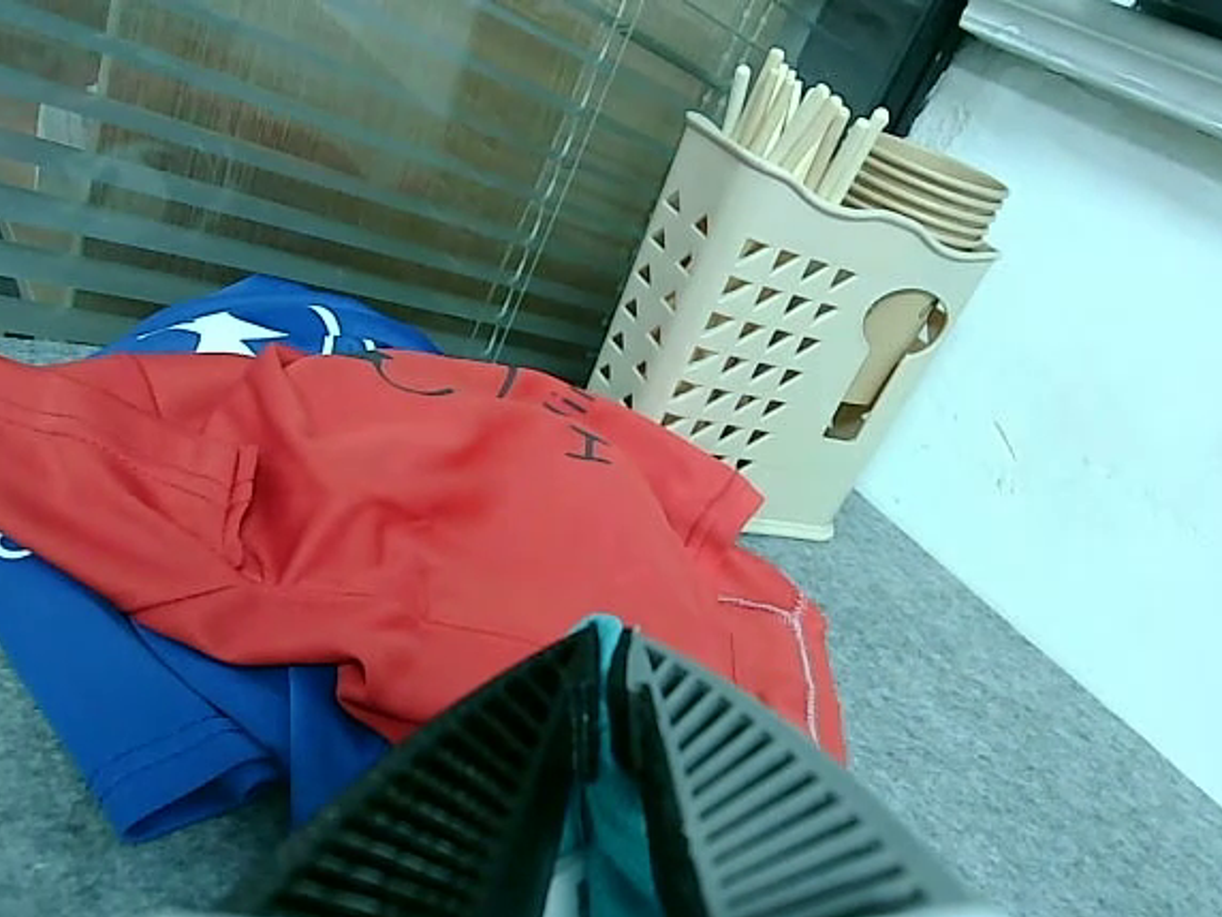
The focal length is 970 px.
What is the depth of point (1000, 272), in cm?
55.8
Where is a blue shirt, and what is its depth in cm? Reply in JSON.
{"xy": [95, 708], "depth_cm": 21.1}
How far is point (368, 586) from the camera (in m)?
0.254
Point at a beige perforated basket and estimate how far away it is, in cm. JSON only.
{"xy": [821, 364], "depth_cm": 44.3}
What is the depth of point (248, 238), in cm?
42.3
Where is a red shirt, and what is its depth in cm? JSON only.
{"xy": [460, 537], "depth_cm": 28.2}
